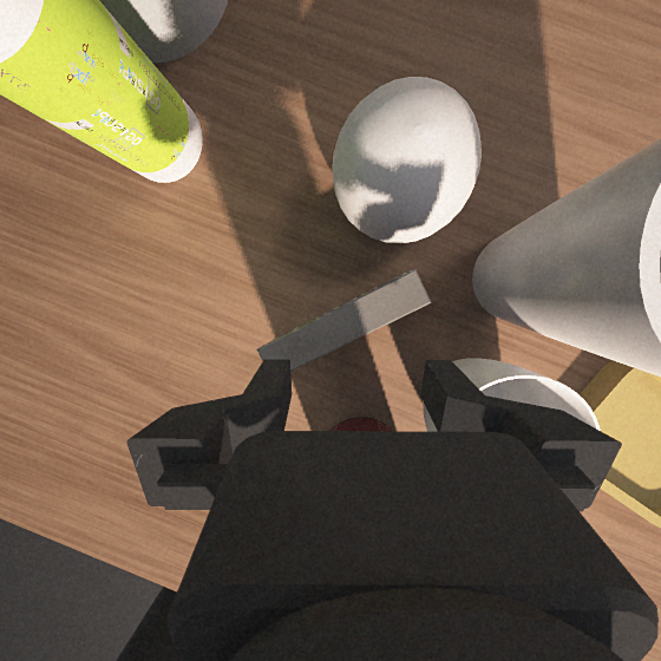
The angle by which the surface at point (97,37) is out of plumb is 0 deg.
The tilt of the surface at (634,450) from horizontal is 0 deg.
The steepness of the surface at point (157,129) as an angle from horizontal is 90 deg.
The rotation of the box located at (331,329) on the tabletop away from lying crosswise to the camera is 27 deg.
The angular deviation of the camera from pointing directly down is 8 deg.
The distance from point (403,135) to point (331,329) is 8.3cm.
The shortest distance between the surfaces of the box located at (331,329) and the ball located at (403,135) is 1.4cm.
